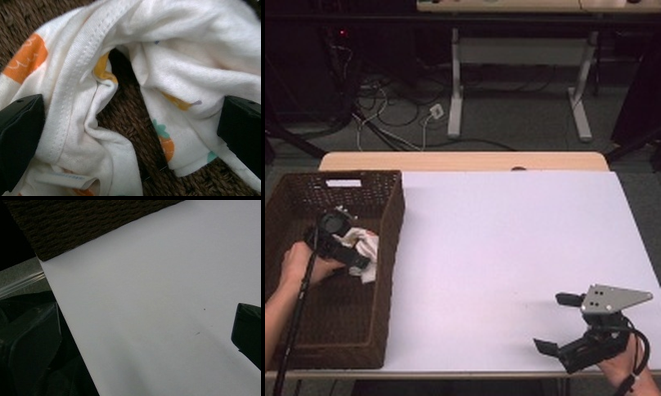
- Compute the depth of the spot at (216, 123) in camera coordinates. A rough figure will do. Use a full sentence.
- The z-distance from the camera to the spot at (216, 123) is 9 cm.
- Check whether the distance from the camera to the spot at (13, 95) exceeds 6 cm.
- Yes
- Of the two, the spot at (38, 16) and the white cloth near (191, 52), which is closest to the camera? Use a full sentence.
- Between the spot at (38, 16) and the white cloth near (191, 52), the lens is nearest to the white cloth near (191, 52).
- How long would a straight line from the white cloth near (191, 52) to the spot at (219, 131) be? A rough figure will do. Use a full sentence.
- The 3D distance between the white cloth near (191, 52) and the spot at (219, 131) comes to 4 cm.
- Let me know the depth of the spot at (180, 45). A rough figure will do. Use a full sentence.
- The distance between the lens and the spot at (180, 45) is 9 cm.
